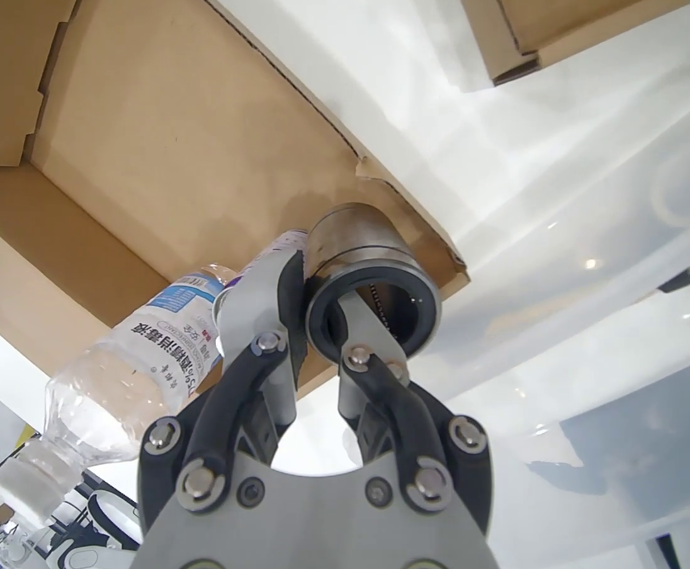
Input: distance from camera to the metal cylindrical bearing near (362, 248) (m)? Roughly is fine.
Output: roughly 0.12 meters
Input: Need depth of the surface at (493, 232) from the camera. [m] Roughly is fine.
Output: roughly 0.21 meters
Input: The surface at (646, 292) and the surface at (530, 69): which one is nearer to the camera?
Output: the surface at (530, 69)
Input: What distance separates the surface at (530, 69) from the metal cylindrical bearing near (362, 248) (m)? Roughly is fine.
Output: roughly 0.10 meters
Input: What is the distance between the camera and the surface at (184, 53) (m)? Roughly is fine.
Output: roughly 0.18 meters
Input: Give me the range from the camera to the surface at (599, 177). [m] Roughly is fine.
Output: roughly 0.18 meters
